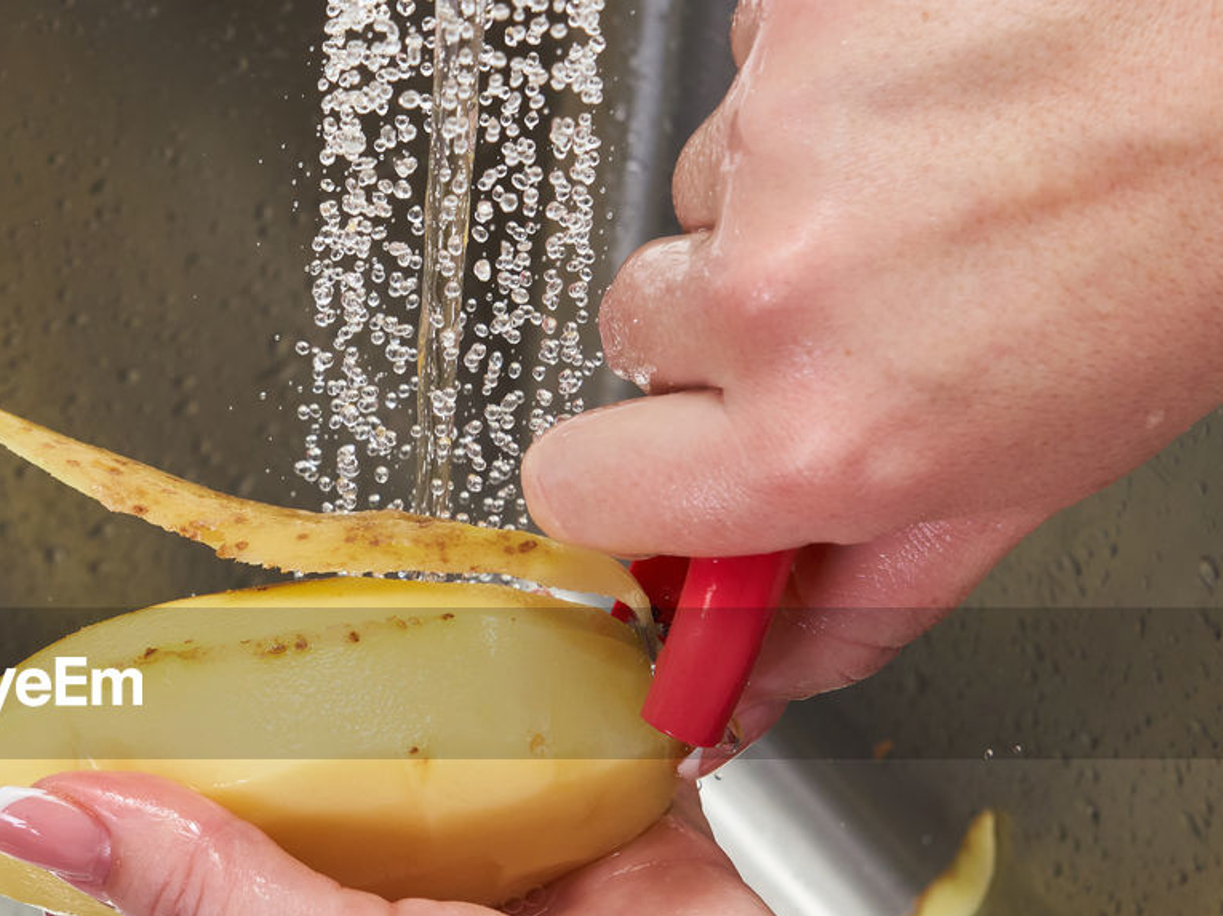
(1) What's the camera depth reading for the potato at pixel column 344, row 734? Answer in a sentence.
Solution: It's about 47.4 centimeters away.
